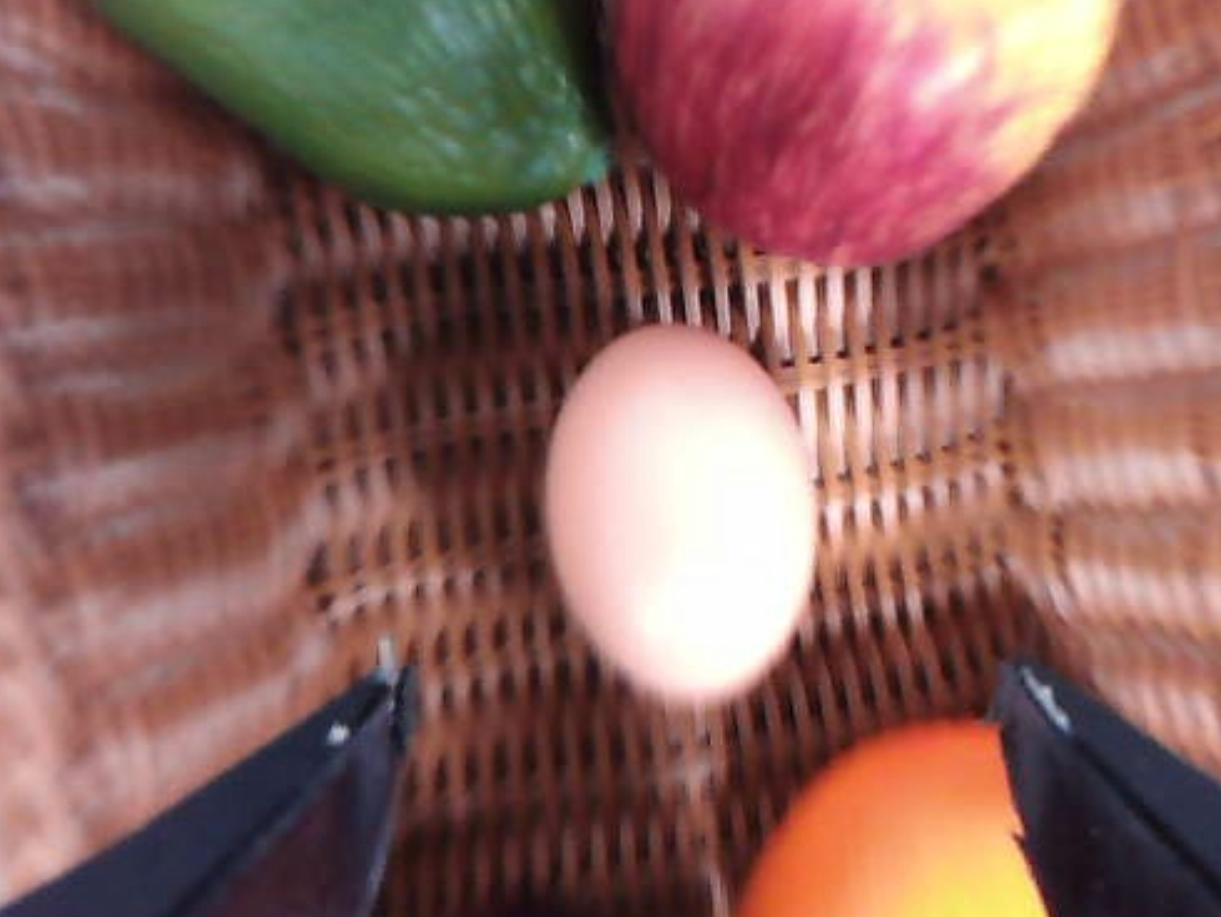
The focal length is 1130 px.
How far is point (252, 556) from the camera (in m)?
0.186
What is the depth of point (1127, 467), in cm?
19.3
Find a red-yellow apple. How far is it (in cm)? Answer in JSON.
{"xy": [870, 13], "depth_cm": 13.8}
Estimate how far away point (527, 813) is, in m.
0.206
